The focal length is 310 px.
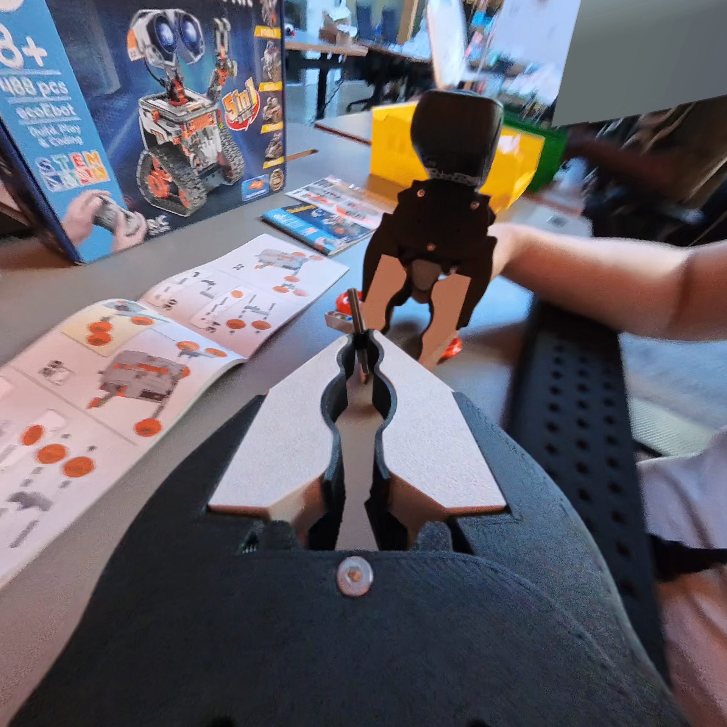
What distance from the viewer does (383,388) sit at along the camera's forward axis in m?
0.101

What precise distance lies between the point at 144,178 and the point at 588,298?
474mm

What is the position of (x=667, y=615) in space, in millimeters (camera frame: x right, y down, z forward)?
(205, 170, 206)

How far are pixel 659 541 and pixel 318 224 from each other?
0.479 m

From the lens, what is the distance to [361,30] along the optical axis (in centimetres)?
378.6

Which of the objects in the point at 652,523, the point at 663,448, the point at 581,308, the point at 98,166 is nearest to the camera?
the point at 652,523

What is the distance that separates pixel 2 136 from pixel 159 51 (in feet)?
0.491

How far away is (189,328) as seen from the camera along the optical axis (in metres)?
0.268

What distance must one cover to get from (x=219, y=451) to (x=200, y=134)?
409 millimetres

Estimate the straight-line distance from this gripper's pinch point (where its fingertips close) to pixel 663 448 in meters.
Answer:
0.473

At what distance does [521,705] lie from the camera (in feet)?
0.125

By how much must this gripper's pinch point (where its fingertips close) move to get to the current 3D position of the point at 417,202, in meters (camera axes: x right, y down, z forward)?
(0.042, -0.108, 0.080)

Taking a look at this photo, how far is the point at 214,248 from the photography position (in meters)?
0.359

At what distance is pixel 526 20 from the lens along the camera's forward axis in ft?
8.819

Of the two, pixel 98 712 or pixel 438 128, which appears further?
pixel 438 128

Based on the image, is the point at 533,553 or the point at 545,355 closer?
the point at 533,553

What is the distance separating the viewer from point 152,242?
1.135ft

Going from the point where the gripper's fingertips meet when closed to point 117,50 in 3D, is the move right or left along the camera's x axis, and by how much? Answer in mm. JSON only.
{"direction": "left", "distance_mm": 202}

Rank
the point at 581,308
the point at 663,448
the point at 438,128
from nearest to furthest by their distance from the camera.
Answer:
the point at 438,128 → the point at 581,308 → the point at 663,448

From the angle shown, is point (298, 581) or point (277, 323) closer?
point (298, 581)

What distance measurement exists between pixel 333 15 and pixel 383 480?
359.1cm

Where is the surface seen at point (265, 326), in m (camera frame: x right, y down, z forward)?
(-0.090, -0.033, 0.279)

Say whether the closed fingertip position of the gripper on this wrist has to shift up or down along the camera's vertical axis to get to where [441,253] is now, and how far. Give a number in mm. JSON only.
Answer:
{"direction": "up", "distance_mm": 68}

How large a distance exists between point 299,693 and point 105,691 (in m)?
0.025

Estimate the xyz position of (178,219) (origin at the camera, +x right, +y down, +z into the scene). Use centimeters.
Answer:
(-22.1, -17.3, 36.5)

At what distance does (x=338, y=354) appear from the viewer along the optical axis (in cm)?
11.5

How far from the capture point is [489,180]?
521 mm
